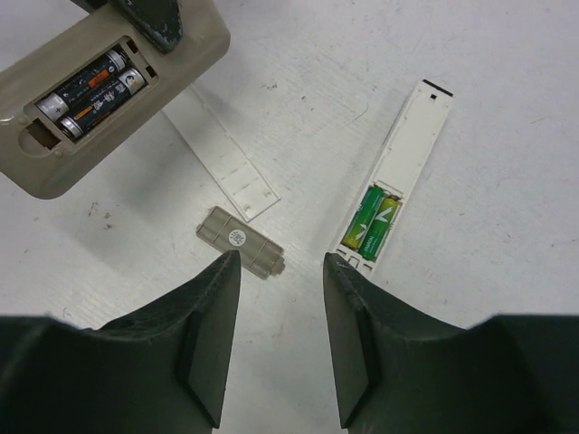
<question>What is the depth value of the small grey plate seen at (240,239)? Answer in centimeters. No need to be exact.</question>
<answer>23 centimetres</answer>
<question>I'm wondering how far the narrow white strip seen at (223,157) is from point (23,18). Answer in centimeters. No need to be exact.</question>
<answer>19 centimetres</answer>
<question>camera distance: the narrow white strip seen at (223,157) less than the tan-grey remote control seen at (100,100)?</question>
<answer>no</answer>
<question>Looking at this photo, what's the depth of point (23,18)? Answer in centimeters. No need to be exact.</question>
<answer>26 centimetres</answer>
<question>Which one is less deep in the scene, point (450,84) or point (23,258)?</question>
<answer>point (23,258)</answer>
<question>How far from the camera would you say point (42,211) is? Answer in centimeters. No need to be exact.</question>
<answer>23 centimetres</answer>
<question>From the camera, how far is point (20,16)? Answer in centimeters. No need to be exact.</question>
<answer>26 centimetres</answer>
